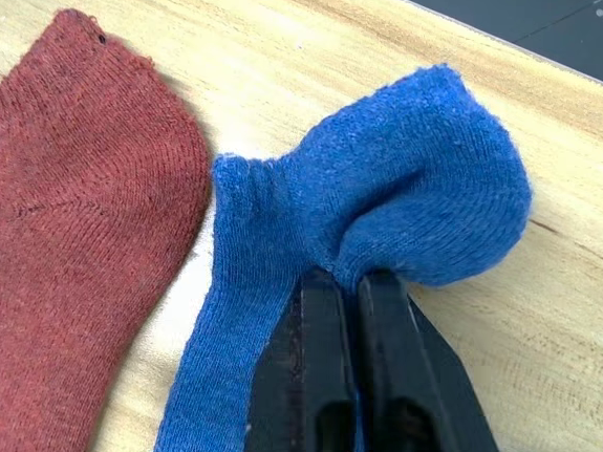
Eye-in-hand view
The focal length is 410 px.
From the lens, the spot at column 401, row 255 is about 8 centimetres away.
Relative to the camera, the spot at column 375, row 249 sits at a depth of 8 centimetres.
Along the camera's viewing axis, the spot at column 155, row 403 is 10 centimetres out.
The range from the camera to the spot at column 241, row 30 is 12 centimetres.
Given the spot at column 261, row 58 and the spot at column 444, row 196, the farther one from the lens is the spot at column 261, row 58.
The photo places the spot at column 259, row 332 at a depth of 10 centimetres.
